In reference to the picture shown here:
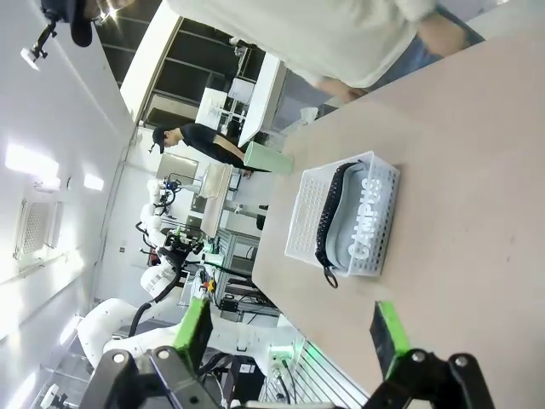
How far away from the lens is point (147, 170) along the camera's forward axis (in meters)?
4.93

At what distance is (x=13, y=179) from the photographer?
1777 millimetres

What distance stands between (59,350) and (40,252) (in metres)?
1.58

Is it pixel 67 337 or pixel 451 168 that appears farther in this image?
pixel 67 337

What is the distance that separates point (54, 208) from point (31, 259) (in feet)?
2.05

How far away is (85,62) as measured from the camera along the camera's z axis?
238.7 centimetres

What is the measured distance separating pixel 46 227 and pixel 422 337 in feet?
10.90

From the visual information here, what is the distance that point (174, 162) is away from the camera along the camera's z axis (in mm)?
4951

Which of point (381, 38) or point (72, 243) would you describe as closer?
point (381, 38)

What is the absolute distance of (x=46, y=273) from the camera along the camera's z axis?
2.67 meters

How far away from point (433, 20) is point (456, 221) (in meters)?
0.41

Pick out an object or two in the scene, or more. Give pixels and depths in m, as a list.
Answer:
- basket (306, 217): 0.751 m

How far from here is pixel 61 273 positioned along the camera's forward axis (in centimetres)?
311.7

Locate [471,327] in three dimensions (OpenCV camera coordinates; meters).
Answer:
(0.244, 0.143, 0.304)

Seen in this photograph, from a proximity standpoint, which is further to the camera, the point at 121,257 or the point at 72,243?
the point at 121,257

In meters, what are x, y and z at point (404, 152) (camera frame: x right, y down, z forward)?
(0.239, -0.106, 0.522)

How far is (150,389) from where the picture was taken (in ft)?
0.30

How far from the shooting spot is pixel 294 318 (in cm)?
76.2
